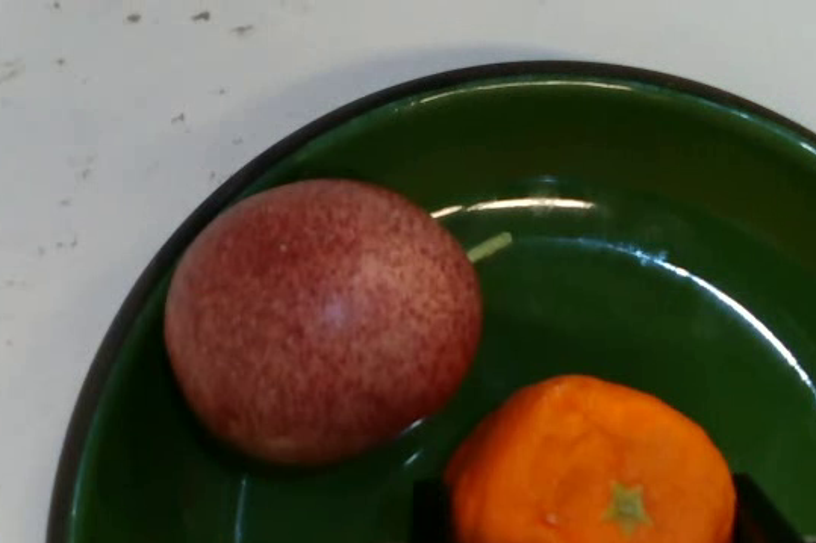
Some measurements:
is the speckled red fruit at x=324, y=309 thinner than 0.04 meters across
No

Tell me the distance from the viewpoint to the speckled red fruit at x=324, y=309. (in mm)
176 millimeters from the camera.

